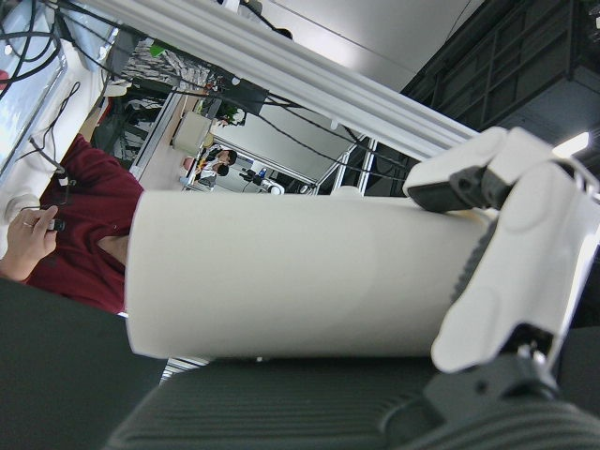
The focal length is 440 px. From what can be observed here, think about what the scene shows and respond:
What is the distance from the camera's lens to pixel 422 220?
124 mm

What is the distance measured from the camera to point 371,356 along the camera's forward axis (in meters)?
0.12

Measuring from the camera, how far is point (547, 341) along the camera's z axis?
8.4 cm

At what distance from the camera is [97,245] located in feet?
3.97

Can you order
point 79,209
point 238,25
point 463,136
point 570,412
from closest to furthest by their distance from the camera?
point 570,412, point 238,25, point 463,136, point 79,209

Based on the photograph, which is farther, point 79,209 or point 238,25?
point 79,209

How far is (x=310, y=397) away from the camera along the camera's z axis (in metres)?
0.10

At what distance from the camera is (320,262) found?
0.11 m

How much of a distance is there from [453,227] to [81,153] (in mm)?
1387

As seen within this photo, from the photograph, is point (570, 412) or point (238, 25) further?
point (238, 25)

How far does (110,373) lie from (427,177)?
0.51 meters

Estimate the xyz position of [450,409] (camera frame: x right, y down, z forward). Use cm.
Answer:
(2.7, 3.3, 7.8)

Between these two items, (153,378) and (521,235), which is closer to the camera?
(521,235)

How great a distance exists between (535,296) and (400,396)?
3.5 cm

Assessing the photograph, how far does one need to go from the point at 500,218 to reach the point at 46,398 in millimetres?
557

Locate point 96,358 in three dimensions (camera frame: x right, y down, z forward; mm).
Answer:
(-243, 155, 514)

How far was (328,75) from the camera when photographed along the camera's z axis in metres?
0.53

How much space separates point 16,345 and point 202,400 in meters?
0.52

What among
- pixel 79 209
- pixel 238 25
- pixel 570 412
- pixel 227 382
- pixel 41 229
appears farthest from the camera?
pixel 79 209

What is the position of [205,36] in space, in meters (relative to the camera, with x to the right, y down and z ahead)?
(-0.108, -0.217, 0.492)

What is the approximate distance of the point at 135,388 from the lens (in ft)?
1.71

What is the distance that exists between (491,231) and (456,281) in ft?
0.06

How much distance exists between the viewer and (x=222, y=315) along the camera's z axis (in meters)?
0.11
